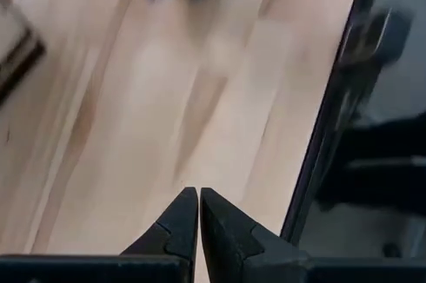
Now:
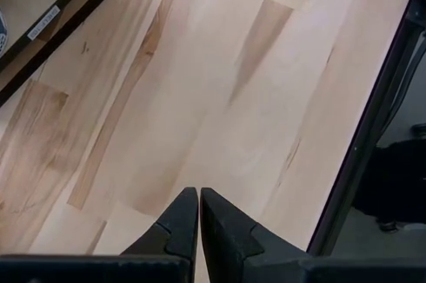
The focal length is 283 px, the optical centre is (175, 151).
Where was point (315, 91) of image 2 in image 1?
[253, 161]
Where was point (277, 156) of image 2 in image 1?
hidden
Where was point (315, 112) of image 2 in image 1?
[254, 181]
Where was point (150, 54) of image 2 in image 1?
[84, 138]
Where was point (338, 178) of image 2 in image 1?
hidden
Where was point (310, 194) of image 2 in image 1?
hidden
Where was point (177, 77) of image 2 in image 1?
[116, 161]
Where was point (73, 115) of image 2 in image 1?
[5, 213]
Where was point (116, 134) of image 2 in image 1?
[57, 228]
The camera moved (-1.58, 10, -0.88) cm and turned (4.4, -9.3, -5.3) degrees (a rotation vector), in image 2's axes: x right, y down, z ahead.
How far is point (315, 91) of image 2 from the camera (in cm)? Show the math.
In image 1: (253, 161)
Lens distortion: small
Without the rotation = (253, 161) rotated by (-4.4, 9.3, 5.3) degrees = (303, 194)
Parallax in y = 194 - 91 = 103 px
Pixels from centre = 194 - 151 = 43 px
Depth = (focal length * move down - pixels from centre * move ahead) / parallax = (283 * 10 - 43 * (-0.88)) / 103 = (2830 - (-37.84)) / 103 = 2867.84 / 103 = 27.8 cm
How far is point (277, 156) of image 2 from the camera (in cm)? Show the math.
In image 1: hidden, so can't triangulate
Estimated depth ~ 27.3 cm
